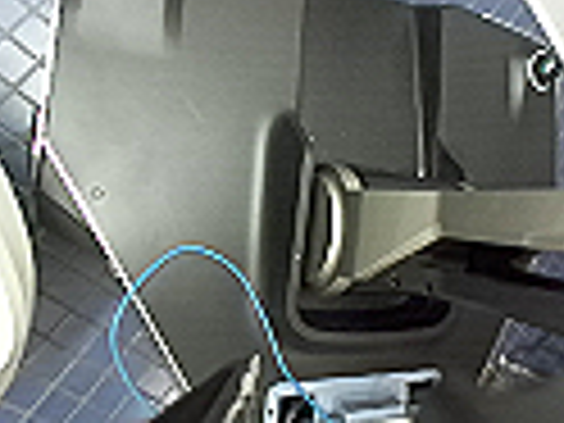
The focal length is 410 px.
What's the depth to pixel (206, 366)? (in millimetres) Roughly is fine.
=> 378 millimetres.
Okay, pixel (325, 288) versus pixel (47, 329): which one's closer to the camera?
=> Pixel (325, 288).
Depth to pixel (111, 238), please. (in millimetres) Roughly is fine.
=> 359 millimetres.
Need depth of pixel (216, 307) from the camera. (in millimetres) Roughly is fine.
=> 384 millimetres.
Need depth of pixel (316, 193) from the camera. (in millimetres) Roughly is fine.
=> 385 millimetres.
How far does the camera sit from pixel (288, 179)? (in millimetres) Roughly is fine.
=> 396 millimetres.
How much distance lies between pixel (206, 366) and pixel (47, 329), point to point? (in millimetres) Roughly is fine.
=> 382 millimetres.
